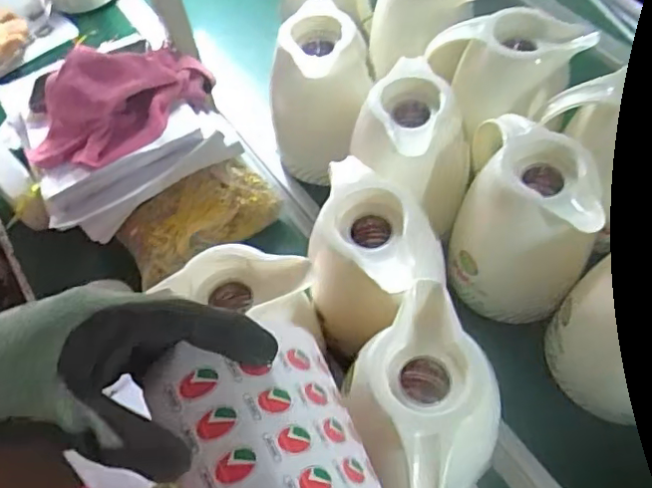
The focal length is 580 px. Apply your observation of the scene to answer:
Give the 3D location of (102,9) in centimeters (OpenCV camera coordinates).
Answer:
(-40.7, -42.7, 106.2)

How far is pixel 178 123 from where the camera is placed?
27.58 inches

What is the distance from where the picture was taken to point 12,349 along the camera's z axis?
262 millimetres

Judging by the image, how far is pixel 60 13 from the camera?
42.61 inches

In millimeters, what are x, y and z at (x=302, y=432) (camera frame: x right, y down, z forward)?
(-12, 94, 290)

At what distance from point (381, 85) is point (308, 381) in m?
0.392

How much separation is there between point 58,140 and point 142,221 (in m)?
0.139

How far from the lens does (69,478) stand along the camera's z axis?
0.602 metres

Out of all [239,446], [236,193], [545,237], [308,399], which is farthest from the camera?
[236,193]

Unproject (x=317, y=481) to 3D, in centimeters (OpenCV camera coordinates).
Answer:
(-0.4, 11.2, 27.4)

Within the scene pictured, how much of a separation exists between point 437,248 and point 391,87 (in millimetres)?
184

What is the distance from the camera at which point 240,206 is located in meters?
0.718

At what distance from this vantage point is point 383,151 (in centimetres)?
62.2

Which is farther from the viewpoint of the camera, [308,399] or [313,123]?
[313,123]

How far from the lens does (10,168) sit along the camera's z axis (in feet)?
2.279

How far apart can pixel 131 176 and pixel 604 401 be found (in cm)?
56.8

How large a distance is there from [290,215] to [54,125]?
30.9 centimetres

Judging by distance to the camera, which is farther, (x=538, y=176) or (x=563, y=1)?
(x=563, y=1)

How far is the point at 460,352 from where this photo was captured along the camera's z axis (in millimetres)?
448

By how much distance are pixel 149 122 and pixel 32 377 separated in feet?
1.572

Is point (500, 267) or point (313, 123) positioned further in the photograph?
point (313, 123)

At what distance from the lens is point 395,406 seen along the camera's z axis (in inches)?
16.82

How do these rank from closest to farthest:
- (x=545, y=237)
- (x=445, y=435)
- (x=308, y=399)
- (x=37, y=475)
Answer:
1. (x=308, y=399)
2. (x=445, y=435)
3. (x=545, y=237)
4. (x=37, y=475)
